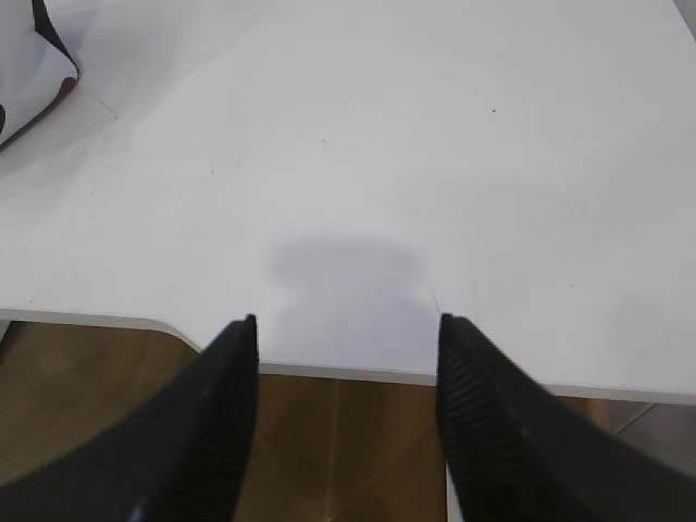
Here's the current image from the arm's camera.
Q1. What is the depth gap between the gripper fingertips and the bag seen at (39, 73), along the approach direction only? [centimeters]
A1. Approximately 37.0 cm

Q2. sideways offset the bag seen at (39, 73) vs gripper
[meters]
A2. 0.245 m to the left

